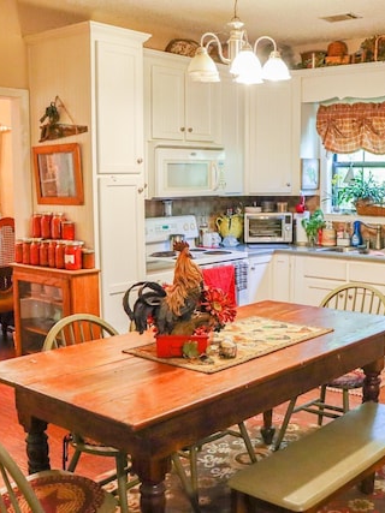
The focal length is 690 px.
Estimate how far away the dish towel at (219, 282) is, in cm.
506.6
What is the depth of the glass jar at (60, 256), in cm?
447.7
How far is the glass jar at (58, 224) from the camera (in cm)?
459.0
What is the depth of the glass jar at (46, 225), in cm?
466.0
